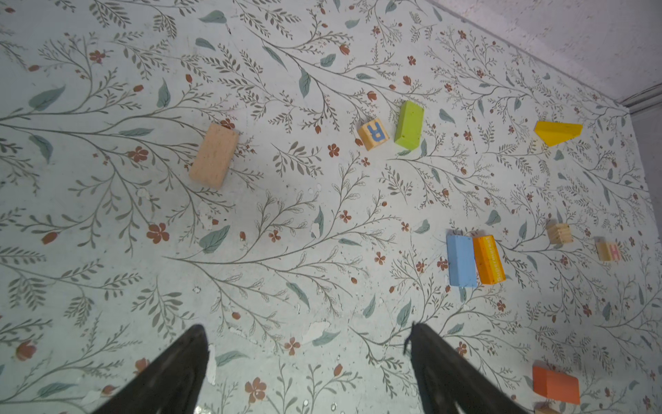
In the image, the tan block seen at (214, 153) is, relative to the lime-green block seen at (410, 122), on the left.
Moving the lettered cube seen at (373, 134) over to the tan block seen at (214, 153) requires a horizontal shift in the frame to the left.
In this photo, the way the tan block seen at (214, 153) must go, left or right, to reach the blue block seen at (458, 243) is right.
